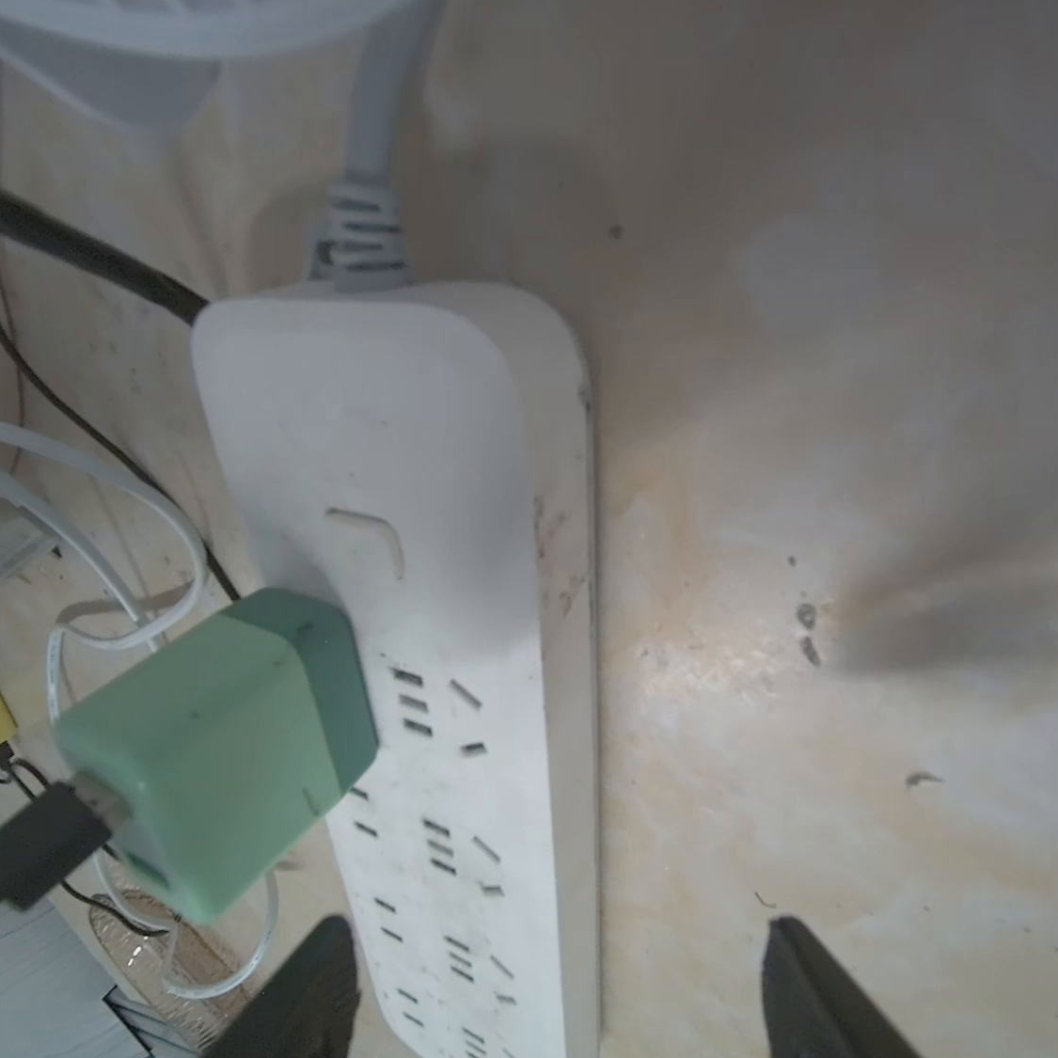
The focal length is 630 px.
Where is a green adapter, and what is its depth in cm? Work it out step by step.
Position in the image: (230, 737)
Edge pixels: (173, 642), (299, 837)
Apparent size = sqrt((299 - 173)^2 + (837 - 642)^2) = 232 px
True size: about 4.2 cm
Distance from the camera = focal length * true size / apparent size = 630 * 4.2 / 232 = 11.4 cm
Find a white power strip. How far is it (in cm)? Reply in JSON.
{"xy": [400, 412], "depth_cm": 9.6}
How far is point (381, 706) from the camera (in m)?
0.133
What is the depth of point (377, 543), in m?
0.111
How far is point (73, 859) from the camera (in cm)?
9.7
